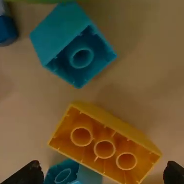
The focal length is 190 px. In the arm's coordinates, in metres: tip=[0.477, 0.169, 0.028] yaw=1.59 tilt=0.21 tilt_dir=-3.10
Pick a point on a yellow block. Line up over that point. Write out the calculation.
Yellow block: at (105, 145)
Where the gripper would land: (102, 152)
Error right in the image ≈ 0.002 m
Error up in the image ≈ 0.002 m
Image right, in the arm's axes = (cos(yaw), sin(yaw)) = (cos(1.59), sin(1.59)) = (-0.019, 1.000)
Image up, in the arm's axes = (-sin(yaw), cos(yaw)) = (-1.000, -0.019)
Move = error right · image right + error up · image up = 0.002 · (-0.019, 1.000) + 0.002 · (-1.000, -0.019) = (-0.002, 0.002) m
Goal = tip + move = (0.477, 0.169) + (-0.002, 0.002) = (0.475, 0.171) m
Length of the move = √((-0.002)² + 0.002²) = 0.003 m
Lined up to begin with (within 0.02 m)? 0.003 < 0.02, so yes
